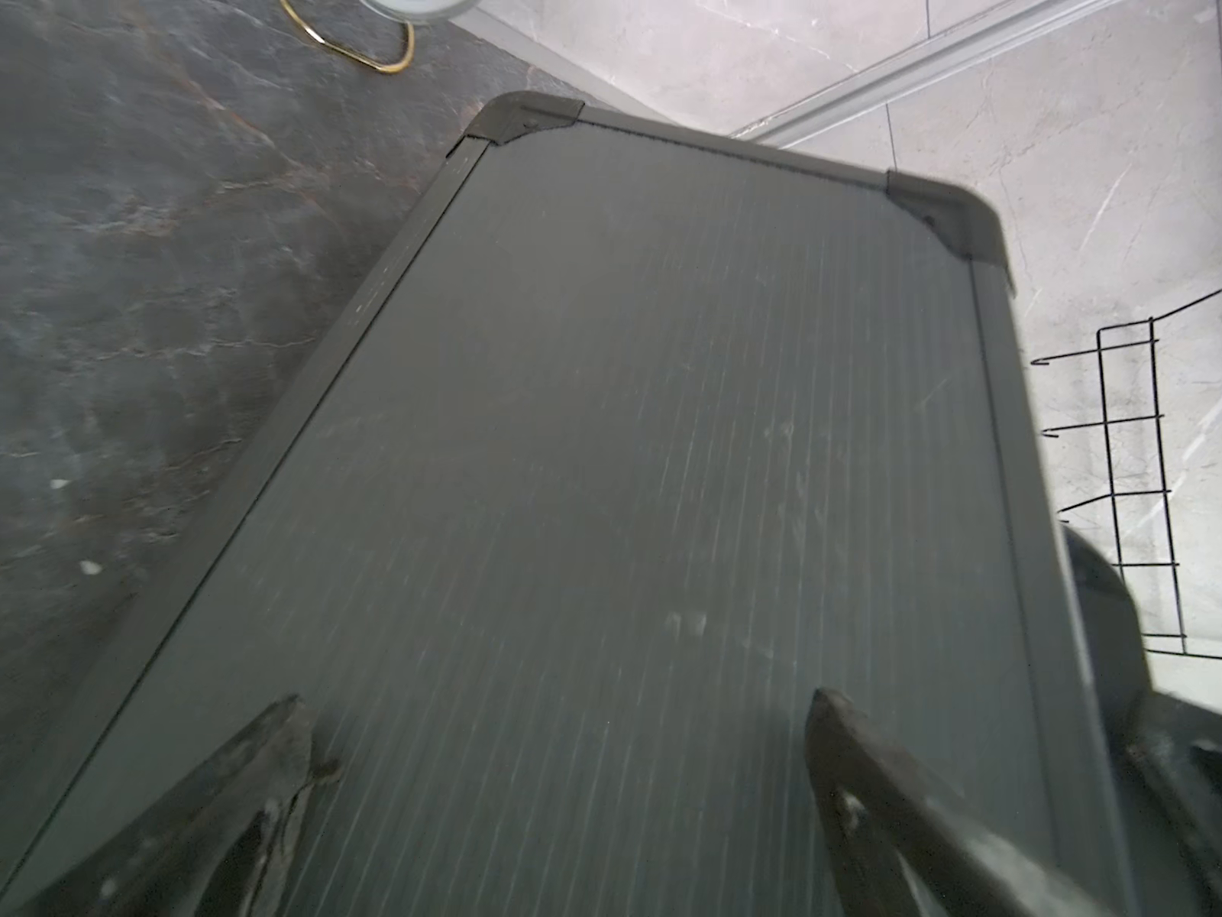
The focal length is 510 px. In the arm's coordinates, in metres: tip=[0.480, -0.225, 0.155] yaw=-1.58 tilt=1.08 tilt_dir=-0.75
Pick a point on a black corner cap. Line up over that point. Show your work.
Black corner cap: at (950, 208)
Going straight down, the gripper lands at: (514, 723)
Error right in the picture ≈ 0.124 m
Error up in the picture ≈ 0.141 m
Picture right, in the arm's axes = (cos(yaw), sin(yaw)) = (cos(-1.58), sin(-1.58)) = (-0.009, -1.000)
Picture up, in the arm's axes = (-sin(yaw), cos(yaw)) = (1.000, -0.009)
Move = error right × picture right + error up × picture up = 0.124 × (-0.009, -1.000) + 0.141 × (1.000, -0.009) = (0.140, -0.125) m
New position = tip + move = (0.480, -0.225) + (0.140, -0.125) = (0.620, -0.350) m
Length of the move = √(0.140² + (-0.125)²) = 0.188 m
Already lined up (within 0.02 m)? 0.188 ≥ 0.02, so no
